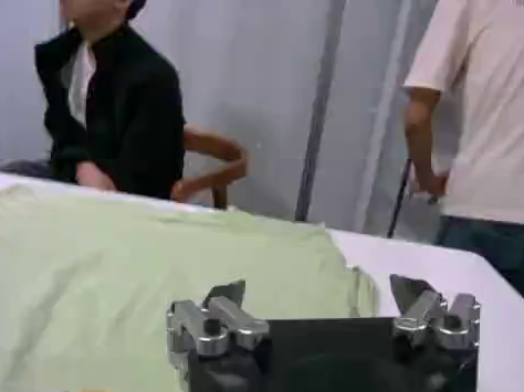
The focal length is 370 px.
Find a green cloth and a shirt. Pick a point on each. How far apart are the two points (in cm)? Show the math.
Green cloth: pixel (75, 265), depth ≈ 43.1 cm
Shirt: pixel (84, 65), depth ≈ 100.9 cm
Offset across the image ≈ 58.6 cm
Depth offset = 100.9 - 43.1 = 57.8 cm
Distance = √(offset across the image² + depth offset²) = √(58.6² + 57.8²) = 82.3 cm
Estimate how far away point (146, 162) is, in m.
1.030
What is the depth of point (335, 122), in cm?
185.3
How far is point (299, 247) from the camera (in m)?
0.588
